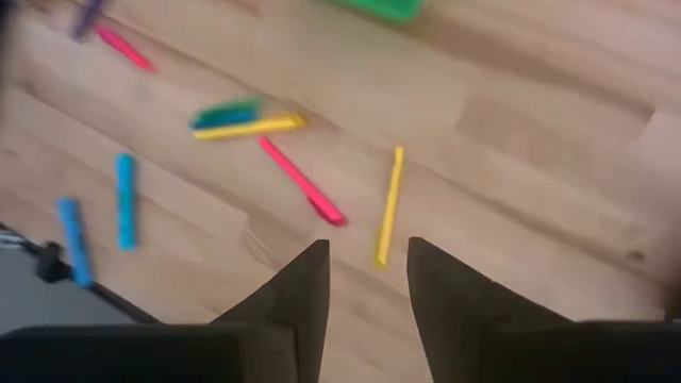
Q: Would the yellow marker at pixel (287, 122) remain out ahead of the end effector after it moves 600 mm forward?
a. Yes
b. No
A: b.
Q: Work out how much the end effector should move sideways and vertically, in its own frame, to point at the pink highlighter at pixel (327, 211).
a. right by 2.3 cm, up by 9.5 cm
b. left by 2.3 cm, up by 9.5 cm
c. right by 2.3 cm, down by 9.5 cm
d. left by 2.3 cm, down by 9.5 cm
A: d.
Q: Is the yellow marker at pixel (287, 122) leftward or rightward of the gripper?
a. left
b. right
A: a.
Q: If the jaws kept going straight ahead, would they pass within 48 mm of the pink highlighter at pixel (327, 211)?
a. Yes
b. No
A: b.
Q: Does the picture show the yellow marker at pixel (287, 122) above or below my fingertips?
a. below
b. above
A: b.
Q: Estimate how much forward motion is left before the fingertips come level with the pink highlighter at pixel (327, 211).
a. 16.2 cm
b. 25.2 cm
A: b.
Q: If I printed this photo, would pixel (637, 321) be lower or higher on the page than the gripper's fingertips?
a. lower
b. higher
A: a.
